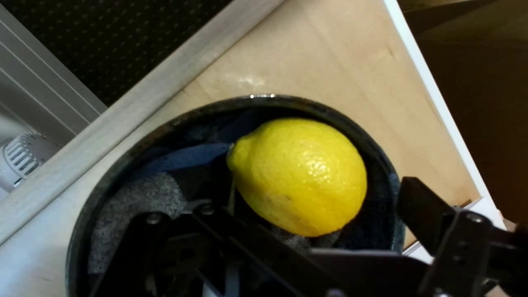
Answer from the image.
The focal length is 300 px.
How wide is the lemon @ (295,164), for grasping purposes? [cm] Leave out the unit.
6.3
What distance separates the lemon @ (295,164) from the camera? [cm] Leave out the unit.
14.5
